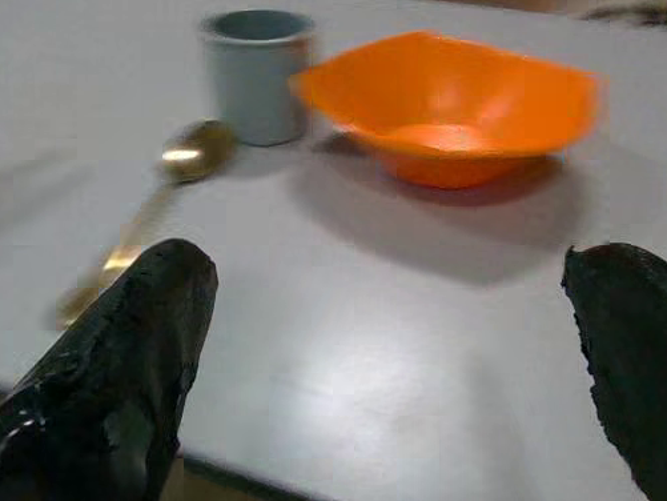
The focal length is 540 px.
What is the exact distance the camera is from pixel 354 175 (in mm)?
364

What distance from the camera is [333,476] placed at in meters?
0.209

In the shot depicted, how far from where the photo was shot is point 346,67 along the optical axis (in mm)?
388

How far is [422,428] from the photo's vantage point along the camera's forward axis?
0.222 m

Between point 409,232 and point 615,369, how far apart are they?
9.38 inches

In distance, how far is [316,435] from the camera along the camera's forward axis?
22.2 cm

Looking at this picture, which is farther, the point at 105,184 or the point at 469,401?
the point at 105,184

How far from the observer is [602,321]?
0.087 meters

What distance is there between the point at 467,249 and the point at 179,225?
0.169 m

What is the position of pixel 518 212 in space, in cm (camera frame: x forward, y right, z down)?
(33.2, 11.6, -2.4)

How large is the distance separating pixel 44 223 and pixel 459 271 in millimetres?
243

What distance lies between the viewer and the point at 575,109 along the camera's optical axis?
0.335m

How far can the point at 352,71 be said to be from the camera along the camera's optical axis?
39.0 cm

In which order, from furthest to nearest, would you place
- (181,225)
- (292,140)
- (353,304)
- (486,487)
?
(292,140)
(181,225)
(353,304)
(486,487)

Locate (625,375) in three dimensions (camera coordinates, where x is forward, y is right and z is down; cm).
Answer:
(8.0, 4.4, 1.9)

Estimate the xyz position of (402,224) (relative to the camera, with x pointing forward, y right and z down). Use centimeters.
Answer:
(32.5, 4.2, -1.6)

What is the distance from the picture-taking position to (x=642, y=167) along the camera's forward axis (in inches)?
14.73

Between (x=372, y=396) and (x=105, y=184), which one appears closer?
(x=372, y=396)

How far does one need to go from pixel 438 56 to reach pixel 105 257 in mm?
281

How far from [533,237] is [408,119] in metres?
0.147

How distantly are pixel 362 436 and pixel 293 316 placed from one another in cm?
7.2

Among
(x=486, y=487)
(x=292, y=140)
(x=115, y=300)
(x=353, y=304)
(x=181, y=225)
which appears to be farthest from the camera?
(x=292, y=140)

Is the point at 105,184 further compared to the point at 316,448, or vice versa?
the point at 105,184
